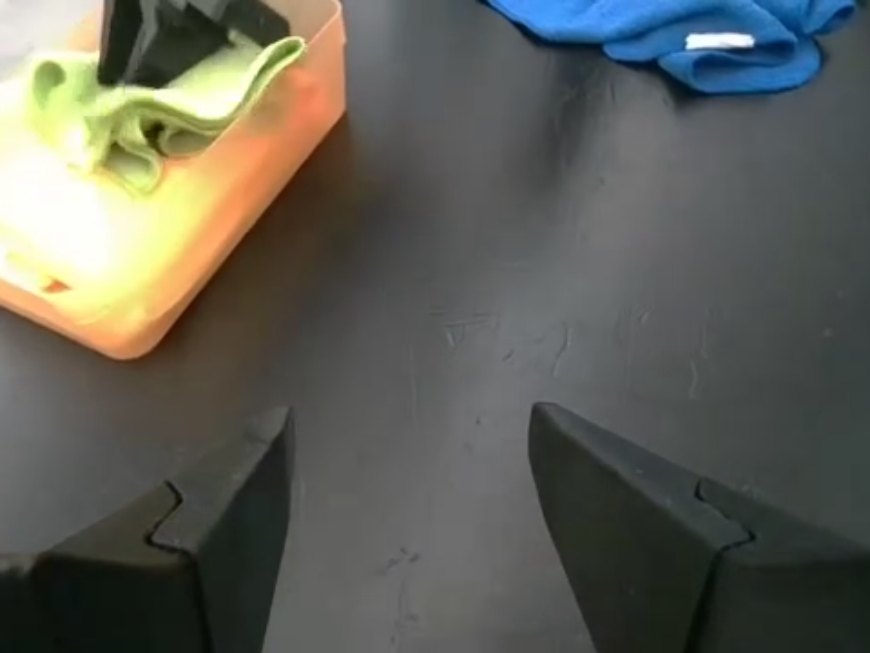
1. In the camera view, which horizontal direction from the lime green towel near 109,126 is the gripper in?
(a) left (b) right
b
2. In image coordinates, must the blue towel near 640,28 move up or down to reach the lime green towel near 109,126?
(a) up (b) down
b
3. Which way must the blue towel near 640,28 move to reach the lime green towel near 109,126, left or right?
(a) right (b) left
b
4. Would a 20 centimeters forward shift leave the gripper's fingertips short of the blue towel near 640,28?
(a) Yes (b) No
a
